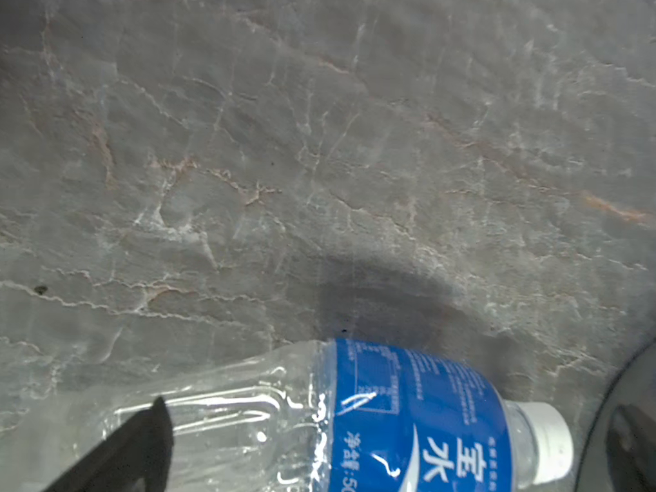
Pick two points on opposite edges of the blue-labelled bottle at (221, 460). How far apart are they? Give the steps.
Actual span ~ 21.8 cm
Edges: (11, 460), (572, 460)
Span in the image = 572 - 11 = 561 px
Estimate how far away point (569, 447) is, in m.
0.191
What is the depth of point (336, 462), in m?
0.151
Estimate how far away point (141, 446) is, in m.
0.085
